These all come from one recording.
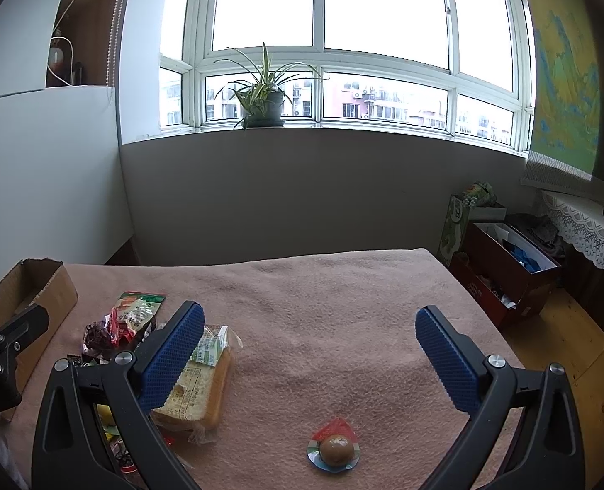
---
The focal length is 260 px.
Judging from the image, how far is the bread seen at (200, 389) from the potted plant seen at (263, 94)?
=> 718 mm
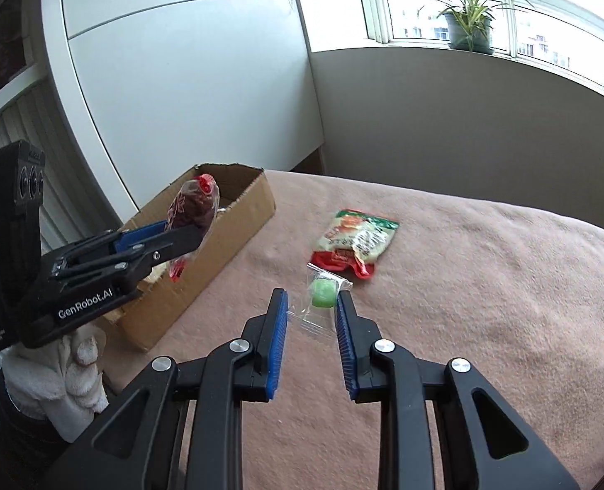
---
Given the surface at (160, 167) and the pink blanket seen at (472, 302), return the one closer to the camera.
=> the pink blanket seen at (472, 302)
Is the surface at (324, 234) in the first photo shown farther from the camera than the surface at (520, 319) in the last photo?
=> yep
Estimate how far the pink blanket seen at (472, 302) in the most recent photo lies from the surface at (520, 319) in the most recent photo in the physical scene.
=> 53 mm
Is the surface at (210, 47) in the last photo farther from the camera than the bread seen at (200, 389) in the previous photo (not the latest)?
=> yep
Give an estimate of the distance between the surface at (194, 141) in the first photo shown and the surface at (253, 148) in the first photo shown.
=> 179 mm
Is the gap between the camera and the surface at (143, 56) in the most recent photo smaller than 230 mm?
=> nope
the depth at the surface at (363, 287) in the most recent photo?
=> 238 mm
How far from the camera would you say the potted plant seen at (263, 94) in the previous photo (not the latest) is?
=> 635 mm
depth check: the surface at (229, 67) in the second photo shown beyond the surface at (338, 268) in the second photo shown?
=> yep
